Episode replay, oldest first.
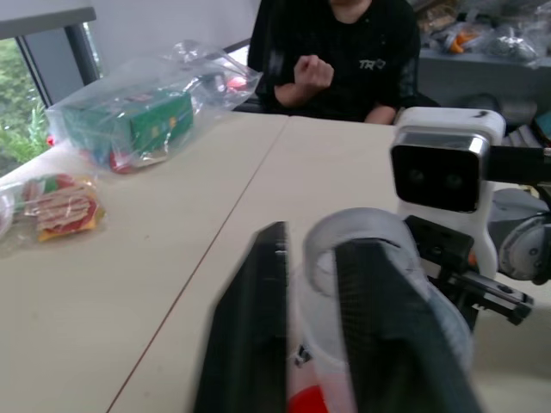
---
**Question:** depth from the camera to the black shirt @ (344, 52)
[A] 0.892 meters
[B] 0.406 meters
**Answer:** [A] 0.892 meters

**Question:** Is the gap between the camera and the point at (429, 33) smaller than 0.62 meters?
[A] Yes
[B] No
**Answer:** [B] No

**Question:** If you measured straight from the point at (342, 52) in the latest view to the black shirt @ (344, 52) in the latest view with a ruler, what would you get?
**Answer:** 0.007 meters

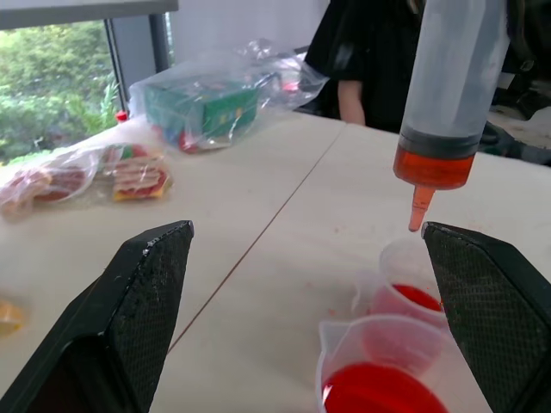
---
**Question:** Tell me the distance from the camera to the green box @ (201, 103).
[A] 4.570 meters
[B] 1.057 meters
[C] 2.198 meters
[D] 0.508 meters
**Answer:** [D] 0.508 meters

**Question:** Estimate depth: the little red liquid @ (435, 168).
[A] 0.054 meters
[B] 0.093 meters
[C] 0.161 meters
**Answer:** [C] 0.161 meters

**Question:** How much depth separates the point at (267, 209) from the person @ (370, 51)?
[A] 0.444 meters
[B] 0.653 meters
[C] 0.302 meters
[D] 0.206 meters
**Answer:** [A] 0.444 meters

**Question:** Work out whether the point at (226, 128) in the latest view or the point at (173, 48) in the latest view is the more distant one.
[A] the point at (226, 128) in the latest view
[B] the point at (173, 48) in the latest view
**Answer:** [B] the point at (173, 48) in the latest view

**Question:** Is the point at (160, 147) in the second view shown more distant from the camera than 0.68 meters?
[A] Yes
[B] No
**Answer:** [B] No

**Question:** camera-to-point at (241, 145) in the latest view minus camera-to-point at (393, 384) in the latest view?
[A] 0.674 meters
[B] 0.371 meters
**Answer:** [B] 0.371 meters

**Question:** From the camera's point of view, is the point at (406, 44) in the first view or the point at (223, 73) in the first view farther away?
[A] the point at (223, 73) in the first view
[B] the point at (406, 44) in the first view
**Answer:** [B] the point at (406, 44) in the first view

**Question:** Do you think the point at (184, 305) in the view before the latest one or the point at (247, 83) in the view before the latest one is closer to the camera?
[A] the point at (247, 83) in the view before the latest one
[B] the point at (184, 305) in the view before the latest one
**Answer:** [B] the point at (184, 305) in the view before the latest one

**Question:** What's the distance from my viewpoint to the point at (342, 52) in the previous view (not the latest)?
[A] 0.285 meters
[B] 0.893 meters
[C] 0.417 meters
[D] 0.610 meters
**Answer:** [B] 0.893 meters

